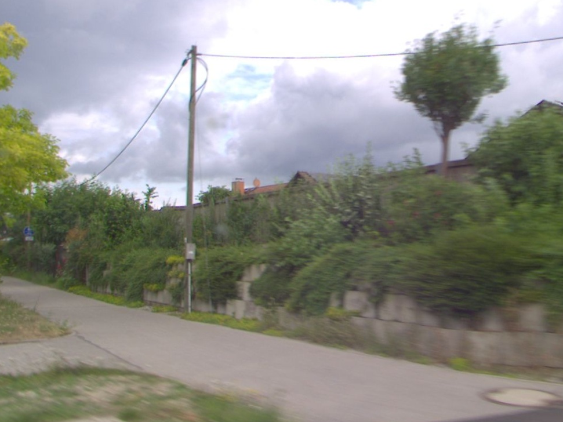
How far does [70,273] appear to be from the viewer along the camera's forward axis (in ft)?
86.7

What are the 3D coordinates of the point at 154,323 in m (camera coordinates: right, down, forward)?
(-2.53, 2.20, 11.87)

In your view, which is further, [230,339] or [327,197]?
[327,197]

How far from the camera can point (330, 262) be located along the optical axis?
33.5 ft

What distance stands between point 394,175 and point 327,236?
68.8 inches

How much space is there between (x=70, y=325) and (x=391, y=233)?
6349mm

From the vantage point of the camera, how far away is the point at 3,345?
8.87 m

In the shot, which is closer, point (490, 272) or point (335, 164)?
point (490, 272)

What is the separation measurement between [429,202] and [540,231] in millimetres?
2299

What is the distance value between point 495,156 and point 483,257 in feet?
9.44

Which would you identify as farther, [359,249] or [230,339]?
[359,249]

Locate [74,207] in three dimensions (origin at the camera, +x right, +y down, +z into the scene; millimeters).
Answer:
(-12168, -175, 35977)

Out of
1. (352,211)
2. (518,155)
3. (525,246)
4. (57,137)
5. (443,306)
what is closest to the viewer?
(525,246)

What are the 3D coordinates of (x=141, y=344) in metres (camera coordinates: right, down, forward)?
(-2.08, 1.93, 8.83)

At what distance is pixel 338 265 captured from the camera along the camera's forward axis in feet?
32.9

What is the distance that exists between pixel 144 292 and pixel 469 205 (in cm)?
1244

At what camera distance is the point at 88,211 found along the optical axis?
36354 mm

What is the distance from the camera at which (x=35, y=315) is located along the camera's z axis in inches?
515

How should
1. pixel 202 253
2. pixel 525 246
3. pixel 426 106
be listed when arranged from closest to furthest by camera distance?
1. pixel 525 246
2. pixel 426 106
3. pixel 202 253

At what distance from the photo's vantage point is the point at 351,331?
28.7 feet

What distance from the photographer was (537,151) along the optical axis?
8.83 m

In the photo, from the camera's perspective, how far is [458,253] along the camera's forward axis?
7.41 m

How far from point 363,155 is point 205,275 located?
4.93m
